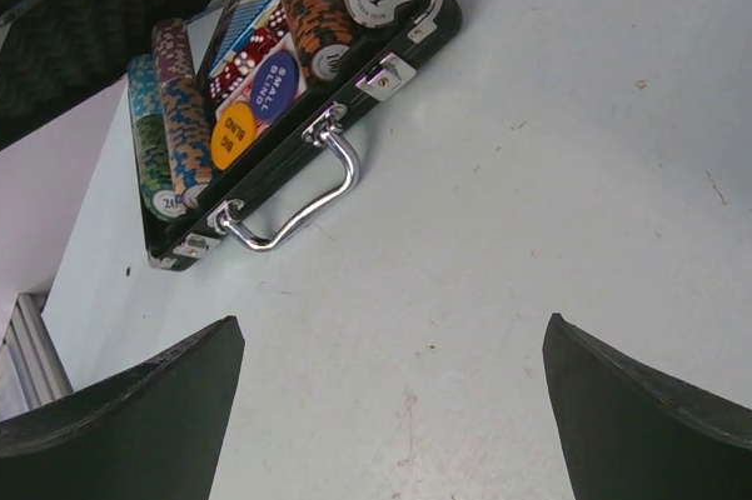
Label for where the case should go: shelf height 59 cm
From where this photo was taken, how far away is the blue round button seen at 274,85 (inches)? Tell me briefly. 14.0 in.
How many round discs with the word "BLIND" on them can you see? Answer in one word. Two
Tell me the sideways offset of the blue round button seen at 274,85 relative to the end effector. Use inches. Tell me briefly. Approximately 3.1 in left.
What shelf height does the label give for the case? 59 cm
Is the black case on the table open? Yes, it's open
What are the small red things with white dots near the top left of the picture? Dice
